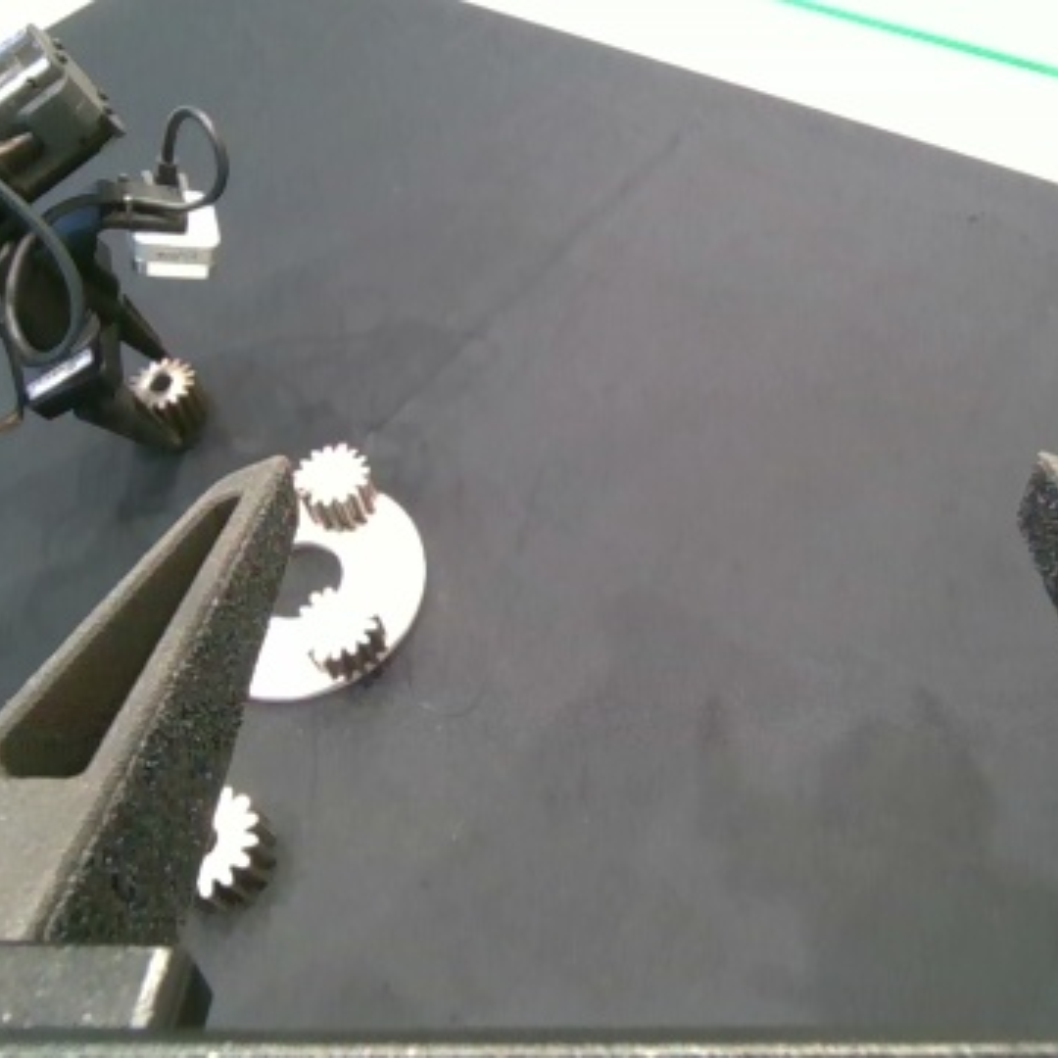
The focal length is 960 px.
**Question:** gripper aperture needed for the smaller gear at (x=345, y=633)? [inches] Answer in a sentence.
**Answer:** The smaller gear at (x=345, y=633) is roughly 1.8 in across.

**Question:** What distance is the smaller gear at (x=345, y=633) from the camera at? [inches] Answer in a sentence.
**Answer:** The smaller gear at (x=345, y=633) lies at roughly 18.6 in from the camera.

